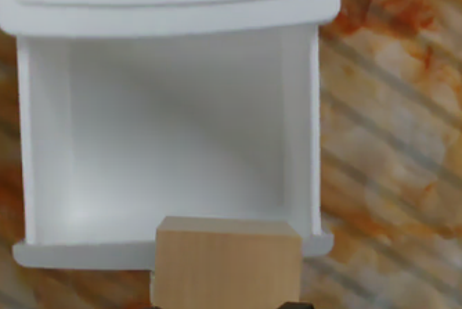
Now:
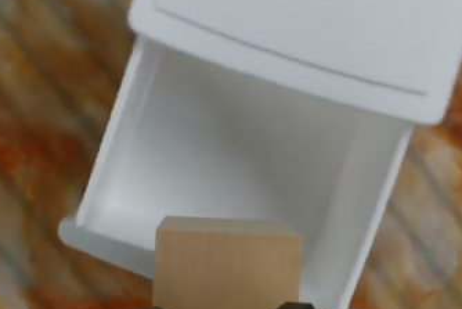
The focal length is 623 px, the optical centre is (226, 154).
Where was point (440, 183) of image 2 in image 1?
[399, 78]
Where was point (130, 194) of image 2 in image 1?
[91, 197]
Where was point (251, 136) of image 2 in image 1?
[185, 98]
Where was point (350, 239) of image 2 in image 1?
[305, 158]
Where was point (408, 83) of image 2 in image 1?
out of view
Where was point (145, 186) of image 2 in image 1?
[103, 183]
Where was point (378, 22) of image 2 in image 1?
out of view
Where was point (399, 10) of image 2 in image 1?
out of view
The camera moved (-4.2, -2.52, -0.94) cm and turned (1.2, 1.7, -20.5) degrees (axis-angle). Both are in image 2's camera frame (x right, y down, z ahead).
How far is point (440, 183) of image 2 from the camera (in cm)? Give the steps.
In image 1: (399, 78)
Lens distortion: small
With the camera's turn undone = (399, 78) rotated by (-1.2, -1.7, 20.5) degrees = (393, 153)
Parallax in x = 393 - 440 = -47 px
Pixels from centre = 393 - 226 = 167 px
Depth = (focal length * move right - pixels from centre * move ahead) / parallax = (623 * (-4.2) - 167 * (-0.94)) / (-47) = (-2616.6 - (-156.98)) / (-47) = -2459.62 / (-47) = 52.3 cm
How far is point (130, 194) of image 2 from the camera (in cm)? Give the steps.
In image 1: (91, 197)
Lens distortion: small
With the camera's turn undone = (91, 197) rotated by (-1.2, -1.7, 20.5) degrees = (63, 156)
Parallax in x = 63 - 130 = -67 px
Pixels from centre = 63 - 226 = -163 px
Depth = (focal length * move right - pixels from centre * move ahead) / parallax = (623 * (-4.2) - (-163) * (-0.94)) / (-67) = (-2616.6 - 153.22) / (-67) = -2769.82 / (-67) = 41.3 cm
